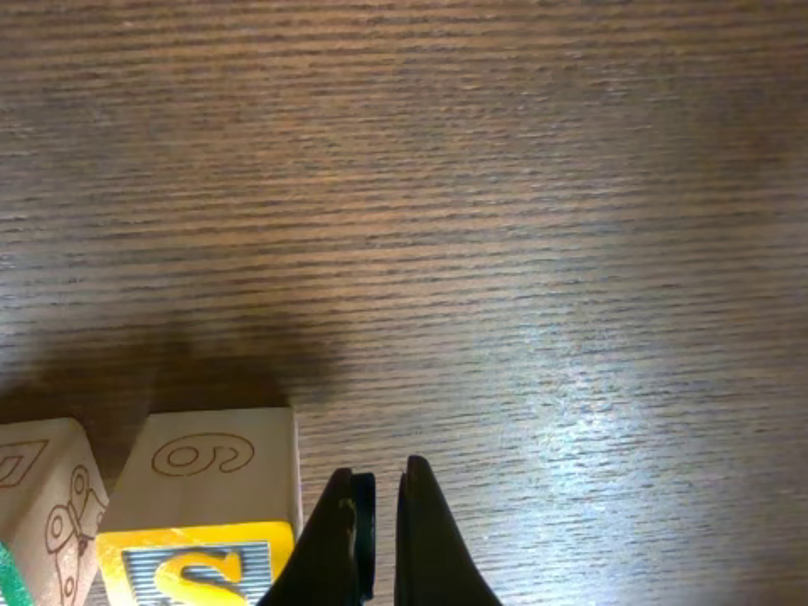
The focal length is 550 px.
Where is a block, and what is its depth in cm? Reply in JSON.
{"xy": [199, 529], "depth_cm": 8.3}
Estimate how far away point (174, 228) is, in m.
0.094
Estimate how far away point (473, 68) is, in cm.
8.9
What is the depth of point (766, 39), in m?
0.091
